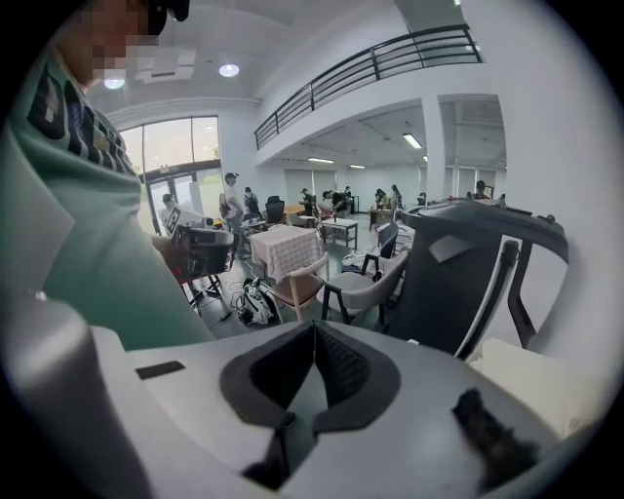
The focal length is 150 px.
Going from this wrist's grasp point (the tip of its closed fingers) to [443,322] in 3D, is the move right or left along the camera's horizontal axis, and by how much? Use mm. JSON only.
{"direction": "right", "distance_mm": 514}

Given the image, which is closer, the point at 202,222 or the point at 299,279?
the point at 202,222

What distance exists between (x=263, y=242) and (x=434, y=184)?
7.084 ft

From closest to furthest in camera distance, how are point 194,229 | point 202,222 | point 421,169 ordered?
point 194,229 → point 202,222 → point 421,169

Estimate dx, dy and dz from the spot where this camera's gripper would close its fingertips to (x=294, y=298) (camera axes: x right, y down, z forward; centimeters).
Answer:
(-11.7, 27.6, 82.4)

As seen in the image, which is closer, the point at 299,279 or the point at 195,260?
the point at 195,260

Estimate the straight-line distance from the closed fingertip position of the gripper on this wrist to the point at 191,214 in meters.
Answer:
0.331

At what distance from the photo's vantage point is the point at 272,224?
10.858 ft

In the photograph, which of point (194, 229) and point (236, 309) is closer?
point (194, 229)

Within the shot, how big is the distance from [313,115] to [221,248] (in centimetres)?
337.4

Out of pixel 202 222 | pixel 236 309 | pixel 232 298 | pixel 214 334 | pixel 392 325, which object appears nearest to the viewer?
pixel 202 222

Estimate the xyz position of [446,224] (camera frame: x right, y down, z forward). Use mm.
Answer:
(426, -76, 380)

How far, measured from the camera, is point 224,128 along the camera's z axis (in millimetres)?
3736

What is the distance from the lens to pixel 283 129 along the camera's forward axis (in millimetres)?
3337

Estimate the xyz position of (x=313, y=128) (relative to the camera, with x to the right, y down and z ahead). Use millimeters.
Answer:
(-10, -2392, 2462)

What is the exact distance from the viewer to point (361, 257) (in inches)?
55.23

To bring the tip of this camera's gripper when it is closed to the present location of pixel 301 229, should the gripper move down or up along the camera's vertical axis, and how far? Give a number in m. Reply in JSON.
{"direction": "up", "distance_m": 0.297}

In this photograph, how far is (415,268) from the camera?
0.528 m

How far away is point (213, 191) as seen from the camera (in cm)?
432.8

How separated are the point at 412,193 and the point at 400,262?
5.983 metres

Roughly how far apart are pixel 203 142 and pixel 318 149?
390.6 centimetres

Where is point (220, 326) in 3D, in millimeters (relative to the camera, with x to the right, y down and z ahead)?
(-956, 810, 1266)

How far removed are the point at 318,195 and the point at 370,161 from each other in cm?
244.6

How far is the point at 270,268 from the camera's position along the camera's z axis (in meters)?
1.544

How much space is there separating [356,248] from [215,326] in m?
2.814

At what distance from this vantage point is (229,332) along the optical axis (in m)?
1.202

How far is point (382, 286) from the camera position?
2.150 feet
